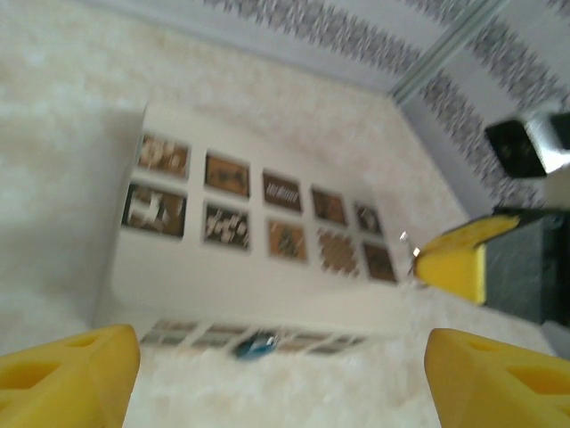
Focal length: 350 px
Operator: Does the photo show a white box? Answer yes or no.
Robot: yes
